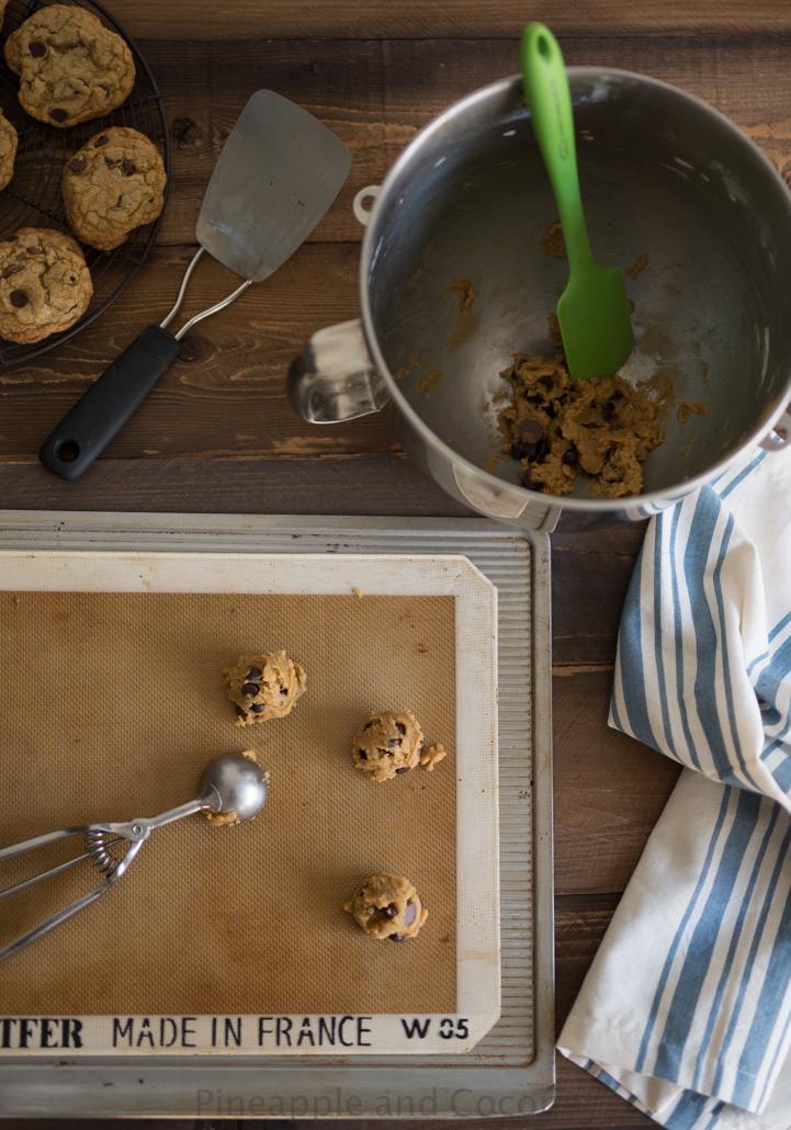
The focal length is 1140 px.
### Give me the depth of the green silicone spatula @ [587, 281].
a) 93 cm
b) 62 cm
b) 62 cm

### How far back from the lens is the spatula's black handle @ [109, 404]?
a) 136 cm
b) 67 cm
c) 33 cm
b) 67 cm

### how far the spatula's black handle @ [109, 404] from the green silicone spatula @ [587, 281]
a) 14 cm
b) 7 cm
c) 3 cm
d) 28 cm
d) 28 cm

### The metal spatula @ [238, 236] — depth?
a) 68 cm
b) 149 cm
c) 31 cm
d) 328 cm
a) 68 cm

